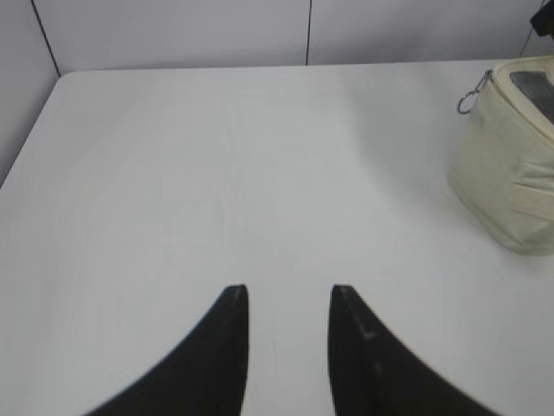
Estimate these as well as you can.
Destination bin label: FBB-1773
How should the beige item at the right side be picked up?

Grip it gently by its upper rim and lift it slowly so that it stays upright.

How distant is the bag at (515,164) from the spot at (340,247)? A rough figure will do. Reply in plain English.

Estimated: 7 inches.

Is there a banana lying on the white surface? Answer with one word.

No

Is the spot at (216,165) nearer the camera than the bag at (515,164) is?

no

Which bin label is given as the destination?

FBB-1773

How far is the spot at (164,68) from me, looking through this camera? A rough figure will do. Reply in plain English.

That's 28 inches.

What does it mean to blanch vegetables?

Boil briefly, then chill in ice water

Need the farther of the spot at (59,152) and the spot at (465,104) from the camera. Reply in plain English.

Farther: the spot at (465,104)

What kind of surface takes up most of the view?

A plain white tabletop

